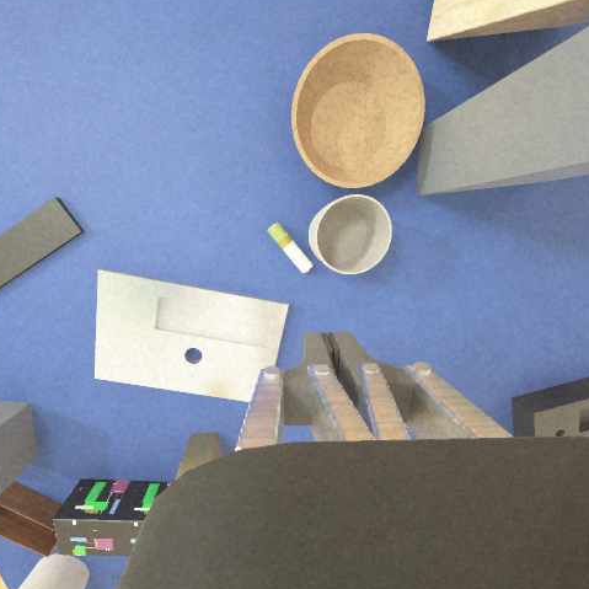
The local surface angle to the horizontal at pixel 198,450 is 90 degrees.
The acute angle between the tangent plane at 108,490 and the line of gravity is 0 degrees.
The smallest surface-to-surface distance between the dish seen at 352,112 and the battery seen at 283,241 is 1.7 inches.
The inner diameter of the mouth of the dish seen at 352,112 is 3.1 inches.
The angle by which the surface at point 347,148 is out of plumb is 90 degrees.
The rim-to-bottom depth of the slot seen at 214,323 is 0.2 inches.
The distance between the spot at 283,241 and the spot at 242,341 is 3.5 inches.
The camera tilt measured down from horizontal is 75 degrees.
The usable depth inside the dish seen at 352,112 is 0.8 inches.
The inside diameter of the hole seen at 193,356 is 0.6 inches.
